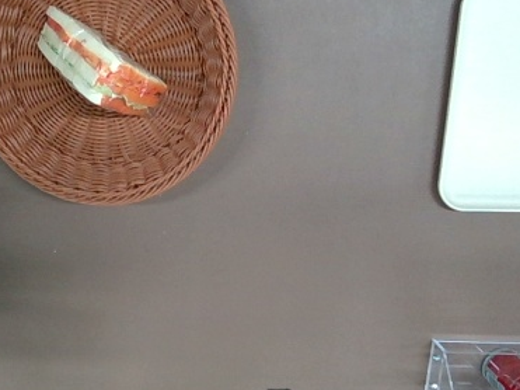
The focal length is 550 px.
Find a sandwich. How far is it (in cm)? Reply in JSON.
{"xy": [100, 62], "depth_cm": 51.4}
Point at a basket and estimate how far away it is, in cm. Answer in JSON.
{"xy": [17, 118], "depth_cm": 62.2}
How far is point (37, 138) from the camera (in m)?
0.63
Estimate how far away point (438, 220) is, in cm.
66.8
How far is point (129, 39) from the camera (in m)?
0.60
